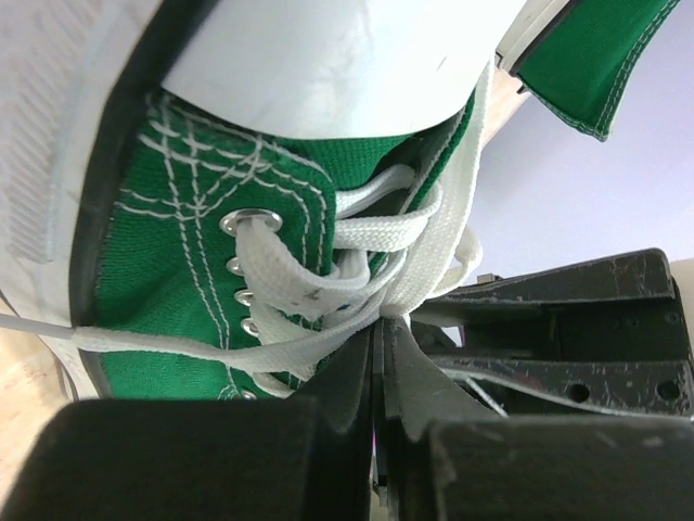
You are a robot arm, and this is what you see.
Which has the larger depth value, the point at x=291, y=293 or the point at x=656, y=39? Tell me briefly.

Looks like the point at x=656, y=39.

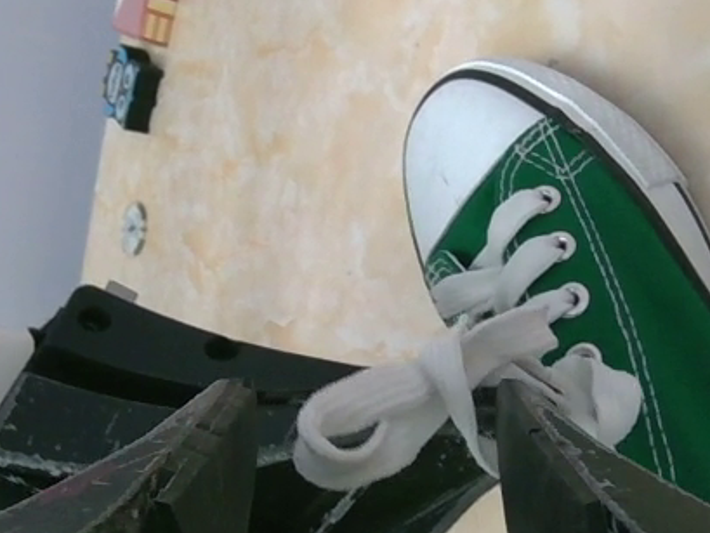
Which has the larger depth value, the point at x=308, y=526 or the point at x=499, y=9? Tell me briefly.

Looks like the point at x=499, y=9.

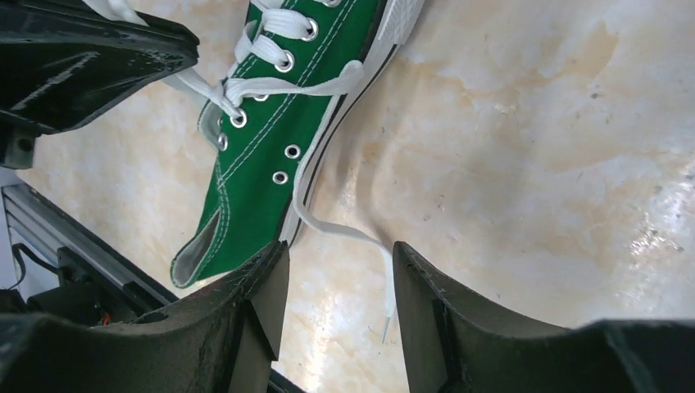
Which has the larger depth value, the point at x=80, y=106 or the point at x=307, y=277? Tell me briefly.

Looks like the point at x=307, y=277.

